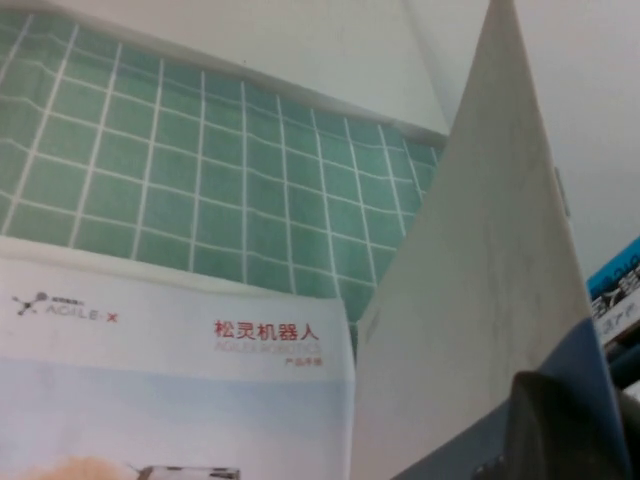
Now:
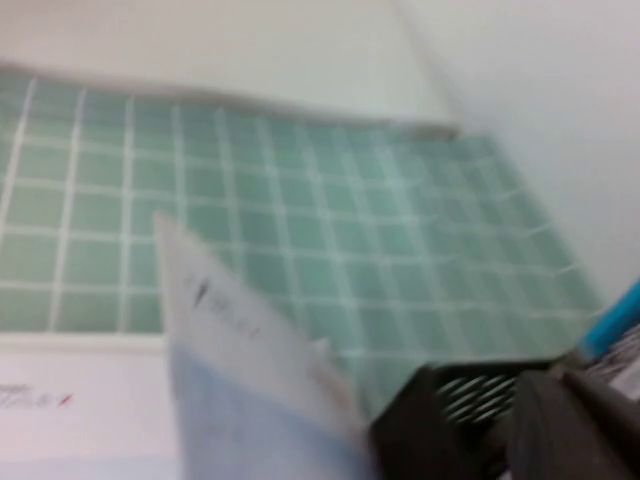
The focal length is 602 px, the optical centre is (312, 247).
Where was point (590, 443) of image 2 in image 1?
on the gripper
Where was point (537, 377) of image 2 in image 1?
on the gripper
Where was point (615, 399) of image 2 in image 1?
on the gripper
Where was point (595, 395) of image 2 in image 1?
on the gripper
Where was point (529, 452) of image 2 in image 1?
on the gripper
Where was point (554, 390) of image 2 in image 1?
on the gripper
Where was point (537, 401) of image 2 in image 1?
on the gripper
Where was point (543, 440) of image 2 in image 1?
on the gripper
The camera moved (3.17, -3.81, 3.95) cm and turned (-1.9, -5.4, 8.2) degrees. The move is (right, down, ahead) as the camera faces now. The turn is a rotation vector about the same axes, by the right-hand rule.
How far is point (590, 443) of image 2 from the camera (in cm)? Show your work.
In image 1: it moves with the camera, so can't triangulate
Depth ≈ 8.6 cm
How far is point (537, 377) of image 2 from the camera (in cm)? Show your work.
In image 1: it moves with the camera, so can't triangulate
Depth ≈ 10.9 cm
